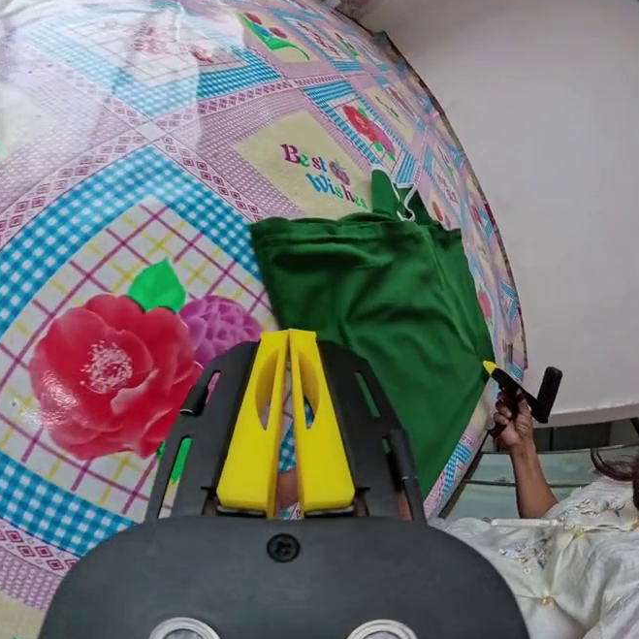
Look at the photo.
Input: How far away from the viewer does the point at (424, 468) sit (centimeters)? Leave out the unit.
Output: 29.7
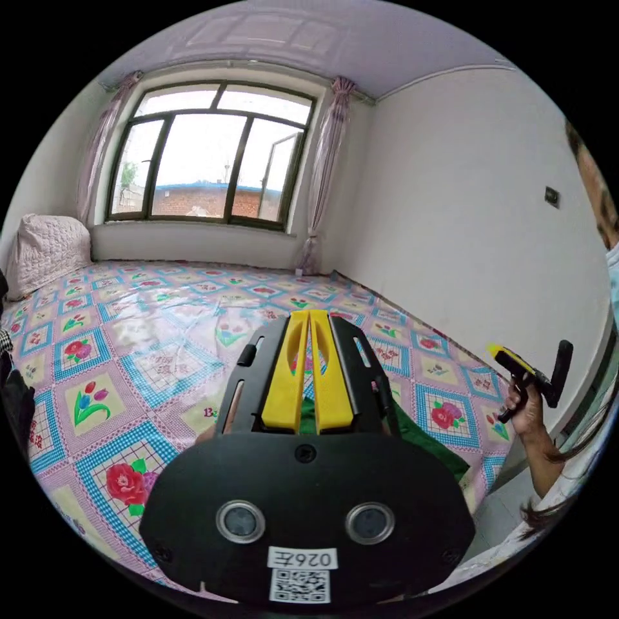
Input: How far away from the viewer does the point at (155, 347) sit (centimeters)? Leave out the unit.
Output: 47.8
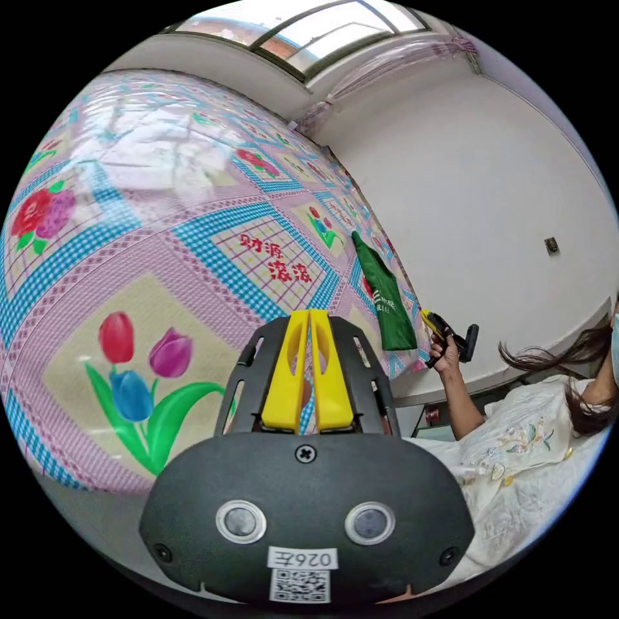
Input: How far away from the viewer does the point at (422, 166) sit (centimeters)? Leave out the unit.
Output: 66.8
